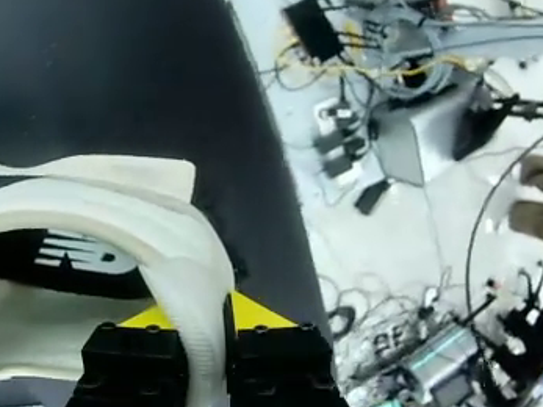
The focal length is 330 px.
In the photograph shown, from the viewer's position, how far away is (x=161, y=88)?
0.802 feet

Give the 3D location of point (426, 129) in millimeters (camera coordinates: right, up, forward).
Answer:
(459, 200, 872)

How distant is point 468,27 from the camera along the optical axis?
64.7 centimetres

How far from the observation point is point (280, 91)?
93.0cm

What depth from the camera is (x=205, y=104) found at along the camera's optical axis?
0.851 feet

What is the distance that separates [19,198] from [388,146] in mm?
1042

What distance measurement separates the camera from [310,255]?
1.109 feet

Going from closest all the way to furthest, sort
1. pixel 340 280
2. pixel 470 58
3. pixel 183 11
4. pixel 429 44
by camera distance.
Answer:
pixel 183 11
pixel 470 58
pixel 429 44
pixel 340 280

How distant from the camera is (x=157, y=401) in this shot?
0.219 ft

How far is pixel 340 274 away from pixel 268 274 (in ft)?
3.531

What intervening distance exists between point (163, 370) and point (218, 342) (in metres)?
0.023

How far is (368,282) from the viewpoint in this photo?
4.605ft

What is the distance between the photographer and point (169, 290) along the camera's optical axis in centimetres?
9.5

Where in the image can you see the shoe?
(61, 232)

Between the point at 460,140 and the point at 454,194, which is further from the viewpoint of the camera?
the point at 454,194

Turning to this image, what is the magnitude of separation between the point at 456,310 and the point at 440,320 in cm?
19.2

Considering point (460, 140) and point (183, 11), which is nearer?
point (183, 11)

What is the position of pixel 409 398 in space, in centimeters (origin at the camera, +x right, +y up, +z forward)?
(89.6, -119.3, 165.2)
